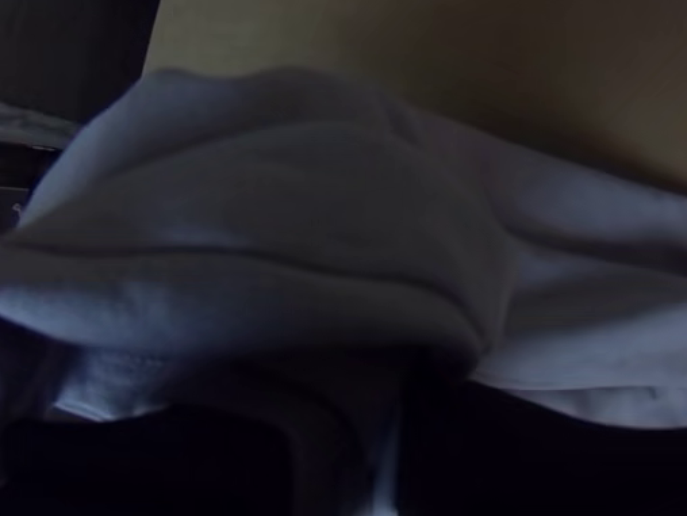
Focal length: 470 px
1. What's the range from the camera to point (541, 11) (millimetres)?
~184 millimetres
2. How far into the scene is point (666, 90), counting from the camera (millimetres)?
~190 millimetres
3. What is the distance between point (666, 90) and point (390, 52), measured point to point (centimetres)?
~14.9 centimetres
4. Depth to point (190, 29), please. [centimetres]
~18.0 centimetres
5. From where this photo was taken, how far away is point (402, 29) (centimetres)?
~18.4 centimetres
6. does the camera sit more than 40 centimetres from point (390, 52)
no
